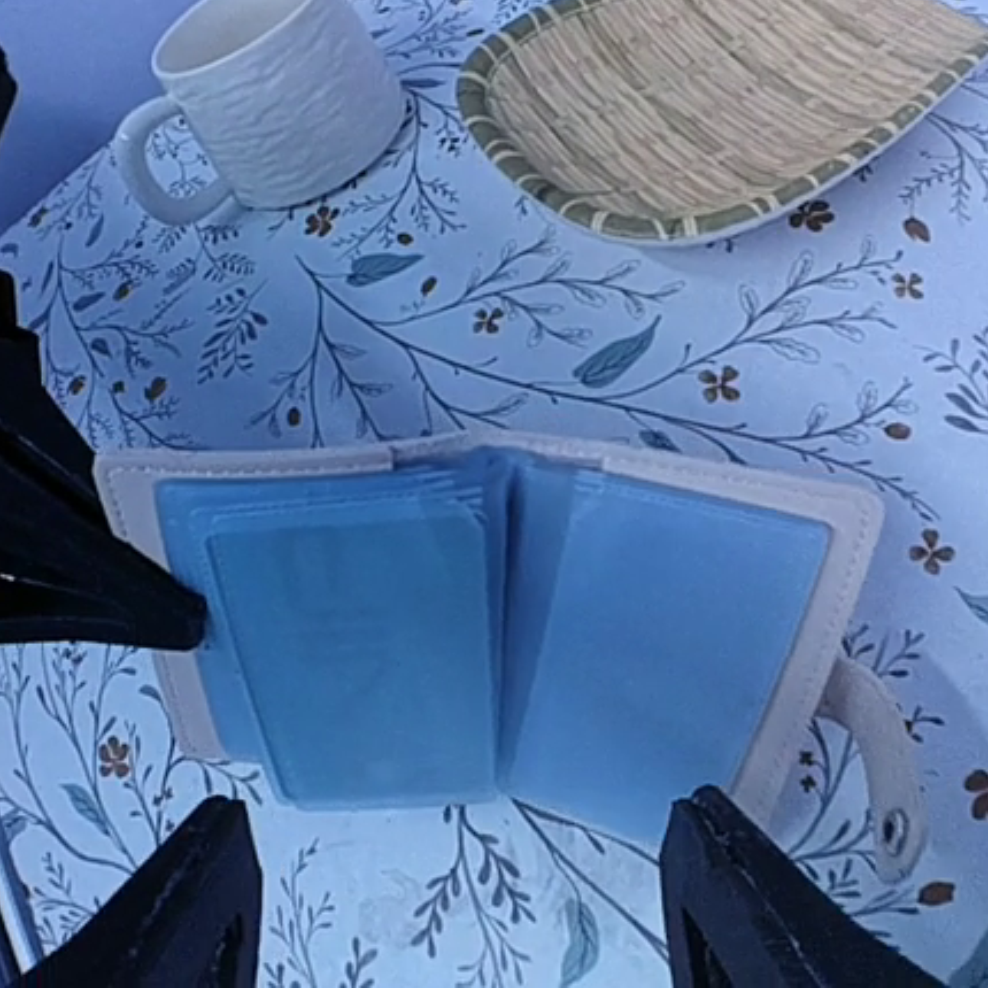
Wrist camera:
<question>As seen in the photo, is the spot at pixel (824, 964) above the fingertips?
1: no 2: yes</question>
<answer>1</answer>
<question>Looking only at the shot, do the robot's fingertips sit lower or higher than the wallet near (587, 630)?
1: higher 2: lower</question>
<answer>2</answer>
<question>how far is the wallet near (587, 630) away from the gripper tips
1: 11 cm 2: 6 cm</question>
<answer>2</answer>
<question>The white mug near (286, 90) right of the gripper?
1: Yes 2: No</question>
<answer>2</answer>
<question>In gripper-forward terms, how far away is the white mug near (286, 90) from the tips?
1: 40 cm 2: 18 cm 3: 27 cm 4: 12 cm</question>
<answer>3</answer>
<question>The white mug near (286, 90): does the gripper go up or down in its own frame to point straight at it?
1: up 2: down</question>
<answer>1</answer>
